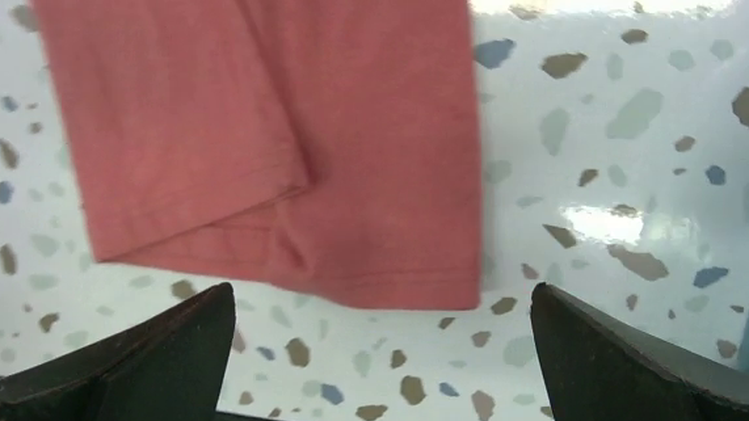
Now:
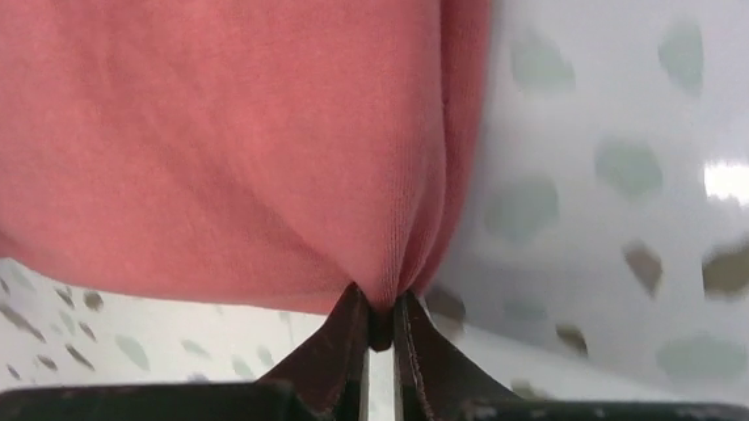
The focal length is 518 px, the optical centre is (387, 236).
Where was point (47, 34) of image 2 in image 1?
out of view
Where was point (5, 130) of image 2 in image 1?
out of view
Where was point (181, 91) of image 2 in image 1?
out of view
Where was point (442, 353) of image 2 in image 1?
on the gripper
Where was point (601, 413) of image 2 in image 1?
on the gripper
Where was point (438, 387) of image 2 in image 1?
on the gripper
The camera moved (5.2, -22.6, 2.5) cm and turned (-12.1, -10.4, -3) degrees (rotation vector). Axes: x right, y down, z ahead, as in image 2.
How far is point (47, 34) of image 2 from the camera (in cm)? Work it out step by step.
Match in image 1: out of view, so can't triangulate
Depth by eye: about 15.2 cm
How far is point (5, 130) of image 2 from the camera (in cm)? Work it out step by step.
Match in image 1: out of view, so can't triangulate
Depth by eye: about 17.9 cm
